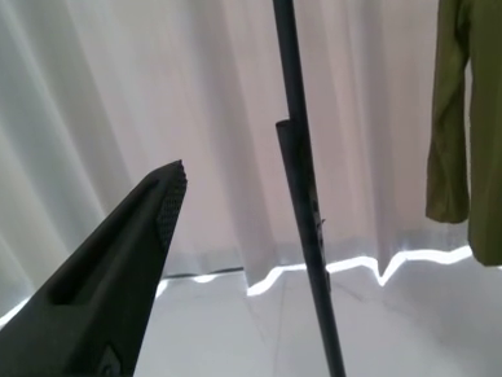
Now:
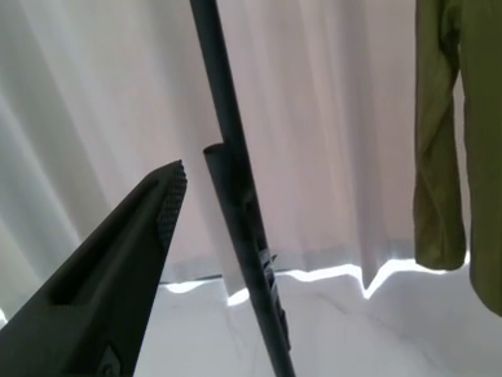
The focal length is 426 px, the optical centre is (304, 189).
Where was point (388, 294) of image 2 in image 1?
[401, 281]
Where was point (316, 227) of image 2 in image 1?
[332, 221]
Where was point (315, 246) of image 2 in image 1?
[331, 239]
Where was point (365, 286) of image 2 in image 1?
[380, 275]
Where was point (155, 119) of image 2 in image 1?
[188, 118]
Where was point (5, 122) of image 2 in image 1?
[50, 119]
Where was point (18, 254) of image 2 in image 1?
[53, 245]
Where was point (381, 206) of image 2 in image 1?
[393, 201]
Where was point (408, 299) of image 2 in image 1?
[419, 288]
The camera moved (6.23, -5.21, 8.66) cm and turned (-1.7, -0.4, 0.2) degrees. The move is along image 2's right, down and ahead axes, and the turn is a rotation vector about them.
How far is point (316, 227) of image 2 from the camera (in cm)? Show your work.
In image 1: (332, 221)
Lens distortion: small
Corrected for the turn = (332, 221) rotated by (1.7, 0.4, -0.2) degrees = (335, 208)
Shift in x = 335 - 316 = 19 px
Pixels from centre = 335 - 304 = 31 px
Depth = (focal length * move right - pixels from centre * move ahead) / shift = (426 * 6.23 - 31 * 8.66) / 19 = (2653.98 - 268.46) / 19 = 2385.52 / 19 = 125.6 cm
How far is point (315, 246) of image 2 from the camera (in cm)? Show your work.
In image 1: (331, 239)
Lens distortion: small
Corrected for the turn = (331, 239) rotated by (1.7, 0.4, -0.2) degrees = (334, 226)
Shift in y = 226 - 246 = -20 px
Pixels from centre = 226 - 189 = 37 px
Depth = (focal length * move down - pixels from centre * move ahead) / shift = (426 * (-5.21) - 37 * 8.66) / (-20) = (-2219.46 - 320.42) / (-20) = -2539.88 / (-20) = 127.0 cm
